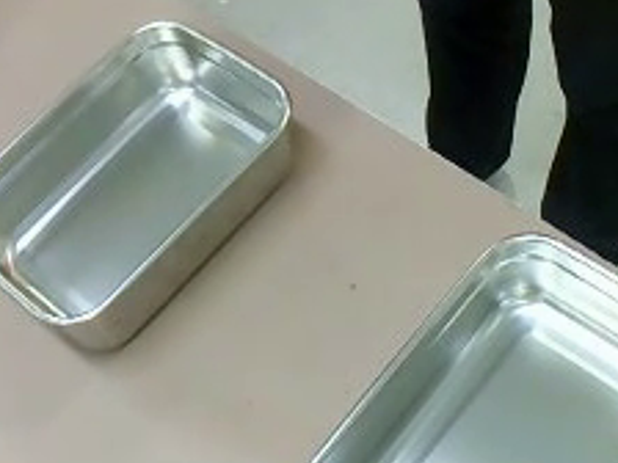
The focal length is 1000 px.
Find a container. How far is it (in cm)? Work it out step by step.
Position in the image: (150, 161)
Opposite edges: (13, 297), (247, 63)
Apparent size = sqrt((247 - 13)**2 + (297 - 63)**2) = 331 px
Real size ~ 19.2 cm
Depth = focal length * real size / apparent size = 1000 * 19.2 / 331 = 58.0 cm
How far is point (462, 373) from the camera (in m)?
0.51
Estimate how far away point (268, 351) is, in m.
0.53
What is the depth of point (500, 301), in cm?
51.5
